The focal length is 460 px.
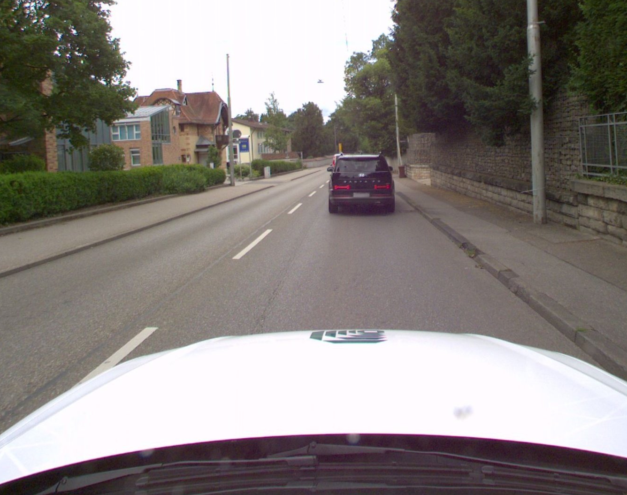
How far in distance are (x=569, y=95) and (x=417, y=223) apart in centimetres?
451

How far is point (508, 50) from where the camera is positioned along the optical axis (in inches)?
335

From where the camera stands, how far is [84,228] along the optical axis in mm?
12288

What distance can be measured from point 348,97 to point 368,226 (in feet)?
119

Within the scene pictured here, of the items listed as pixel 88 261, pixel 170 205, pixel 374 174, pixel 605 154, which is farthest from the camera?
pixel 170 205

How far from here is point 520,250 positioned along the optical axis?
6.65m

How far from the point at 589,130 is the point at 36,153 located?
2258 centimetres

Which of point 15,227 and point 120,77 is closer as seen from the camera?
point 15,227

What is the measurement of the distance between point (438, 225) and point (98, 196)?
12.3 meters

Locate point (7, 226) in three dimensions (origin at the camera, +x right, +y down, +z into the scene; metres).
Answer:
(-7.80, -0.63, 12.26)

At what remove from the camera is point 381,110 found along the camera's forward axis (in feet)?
135

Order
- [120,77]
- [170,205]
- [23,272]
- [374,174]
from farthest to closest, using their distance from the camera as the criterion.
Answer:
[170,205] → [120,77] → [374,174] → [23,272]

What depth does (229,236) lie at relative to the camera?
9.53 metres

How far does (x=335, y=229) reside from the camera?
32.9 ft

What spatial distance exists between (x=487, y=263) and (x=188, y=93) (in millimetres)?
58747

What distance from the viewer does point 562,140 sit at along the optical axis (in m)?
8.18

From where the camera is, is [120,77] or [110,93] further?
[120,77]

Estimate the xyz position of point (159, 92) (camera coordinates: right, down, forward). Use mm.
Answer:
(-18625, -18584, 53956)

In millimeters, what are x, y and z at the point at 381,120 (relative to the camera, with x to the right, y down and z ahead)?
(6574, -12018, 42106)

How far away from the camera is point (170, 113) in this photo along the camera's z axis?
4694 cm

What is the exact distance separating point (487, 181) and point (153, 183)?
48.2 feet

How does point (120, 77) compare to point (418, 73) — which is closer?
point (418, 73)

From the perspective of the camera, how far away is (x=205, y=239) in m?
9.37
